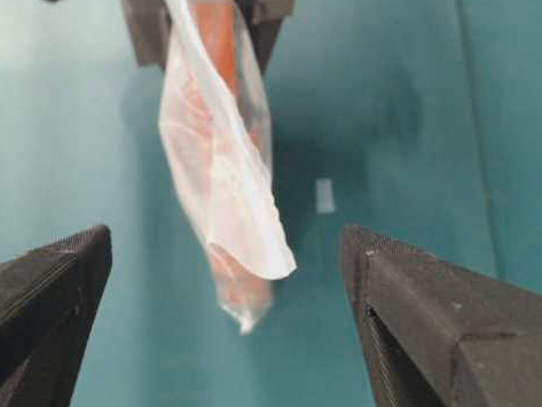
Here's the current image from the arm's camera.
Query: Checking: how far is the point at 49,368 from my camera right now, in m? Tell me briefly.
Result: Measured from the camera, the point at 49,368 is 0.126 metres away.
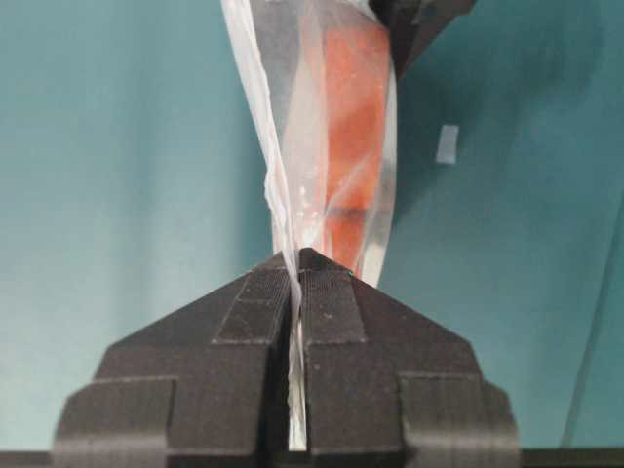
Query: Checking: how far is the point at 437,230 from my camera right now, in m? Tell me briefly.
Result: Measured from the camera, the point at 437,230 is 0.312 metres away.
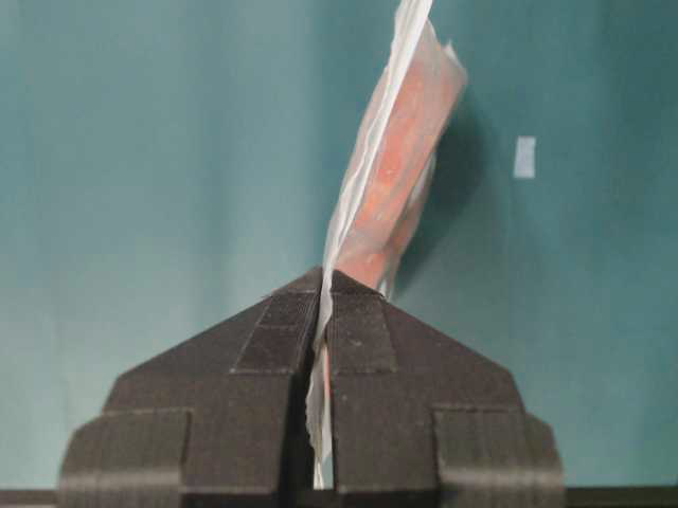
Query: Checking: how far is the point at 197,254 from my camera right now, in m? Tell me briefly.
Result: Measured from the camera, the point at 197,254 is 0.350 metres away.
